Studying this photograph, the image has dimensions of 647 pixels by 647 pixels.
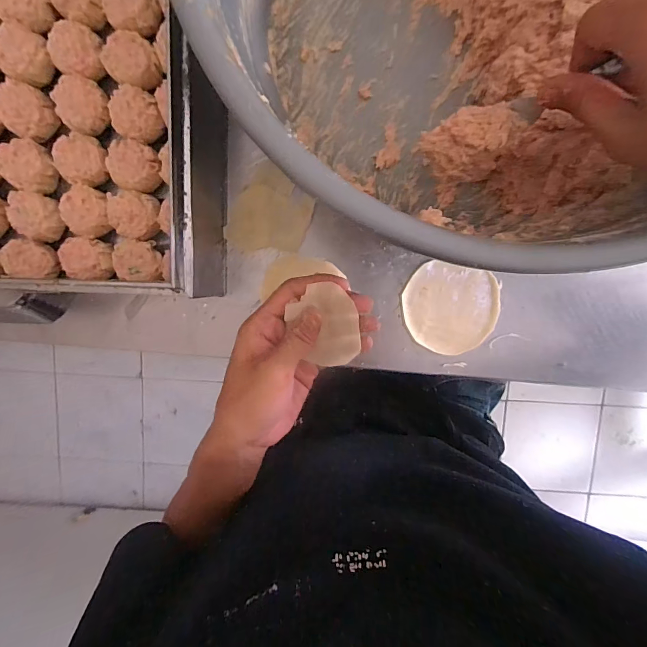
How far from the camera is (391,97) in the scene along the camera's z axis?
0.312 metres

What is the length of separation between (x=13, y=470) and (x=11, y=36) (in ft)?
5.031

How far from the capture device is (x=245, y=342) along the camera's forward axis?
0.271 meters

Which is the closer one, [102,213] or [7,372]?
[102,213]

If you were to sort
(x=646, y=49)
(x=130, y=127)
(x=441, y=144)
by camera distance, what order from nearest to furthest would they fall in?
(x=646, y=49) < (x=441, y=144) < (x=130, y=127)

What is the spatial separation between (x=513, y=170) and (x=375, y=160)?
0.372ft

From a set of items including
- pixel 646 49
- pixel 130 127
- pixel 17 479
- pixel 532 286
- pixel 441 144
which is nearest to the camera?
pixel 646 49

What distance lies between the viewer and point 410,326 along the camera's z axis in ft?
1.109

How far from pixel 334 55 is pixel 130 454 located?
1.333 meters

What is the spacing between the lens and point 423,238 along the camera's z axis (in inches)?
6.69

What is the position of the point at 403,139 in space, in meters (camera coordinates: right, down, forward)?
(0.071, -0.163, 0.317)

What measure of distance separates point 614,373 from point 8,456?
1.773 metres

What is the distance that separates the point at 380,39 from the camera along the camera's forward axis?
12.11 inches

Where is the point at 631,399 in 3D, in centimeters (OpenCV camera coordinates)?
(98.3, 24.3, 114.2)

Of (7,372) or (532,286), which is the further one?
(7,372)

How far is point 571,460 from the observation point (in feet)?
3.984

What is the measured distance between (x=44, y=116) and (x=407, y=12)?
317 millimetres

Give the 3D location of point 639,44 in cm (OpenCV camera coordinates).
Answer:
(14.5, -12.8, 16.4)

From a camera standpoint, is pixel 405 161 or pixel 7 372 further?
pixel 7 372

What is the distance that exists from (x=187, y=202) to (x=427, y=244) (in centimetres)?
18.0

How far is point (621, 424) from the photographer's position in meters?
1.167

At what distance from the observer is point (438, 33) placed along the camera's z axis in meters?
0.305

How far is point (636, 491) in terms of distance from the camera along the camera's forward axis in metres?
1.365
